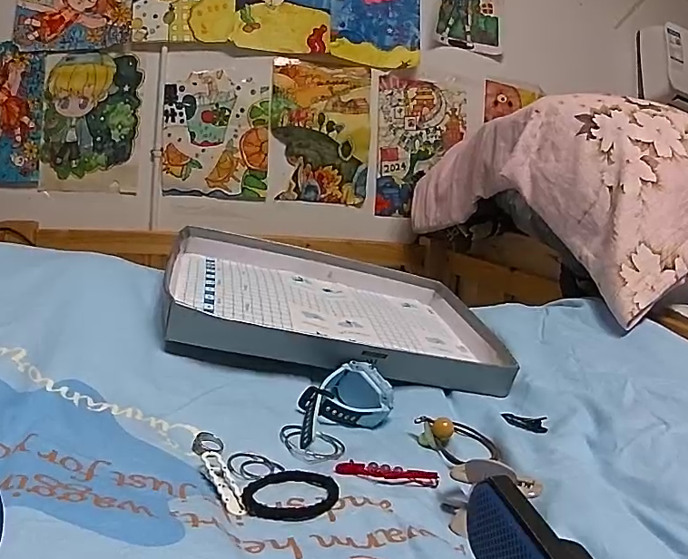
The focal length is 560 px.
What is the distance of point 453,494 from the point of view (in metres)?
0.34

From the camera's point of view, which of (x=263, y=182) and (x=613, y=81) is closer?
(x=263, y=182)

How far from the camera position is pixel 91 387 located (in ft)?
1.22

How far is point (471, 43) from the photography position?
1456 millimetres

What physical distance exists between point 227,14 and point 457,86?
636 millimetres

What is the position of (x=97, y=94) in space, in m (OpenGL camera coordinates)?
(-0.585, 0.467, -1.229)

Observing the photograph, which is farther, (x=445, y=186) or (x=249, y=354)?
(x=445, y=186)

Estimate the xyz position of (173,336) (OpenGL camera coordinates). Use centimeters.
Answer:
(-14.3, -4.8, -45.5)

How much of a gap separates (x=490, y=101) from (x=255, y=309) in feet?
3.92

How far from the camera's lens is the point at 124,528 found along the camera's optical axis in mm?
223

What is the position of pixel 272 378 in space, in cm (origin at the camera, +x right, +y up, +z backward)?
(-6.1, -8.6, -47.7)

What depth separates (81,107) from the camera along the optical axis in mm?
1224

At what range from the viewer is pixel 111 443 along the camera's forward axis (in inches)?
12.42

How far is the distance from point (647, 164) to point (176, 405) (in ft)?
2.44

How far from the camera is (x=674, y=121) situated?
2.714 feet

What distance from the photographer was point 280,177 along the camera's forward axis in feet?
4.54

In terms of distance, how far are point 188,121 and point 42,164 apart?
382 millimetres

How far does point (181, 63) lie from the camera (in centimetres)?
127.2

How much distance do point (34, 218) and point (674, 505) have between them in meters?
1.39

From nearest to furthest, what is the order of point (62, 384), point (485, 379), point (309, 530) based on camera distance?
point (309, 530)
point (62, 384)
point (485, 379)

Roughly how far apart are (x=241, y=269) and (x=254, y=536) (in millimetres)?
431

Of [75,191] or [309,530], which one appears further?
[75,191]

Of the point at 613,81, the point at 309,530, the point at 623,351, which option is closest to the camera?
the point at 309,530
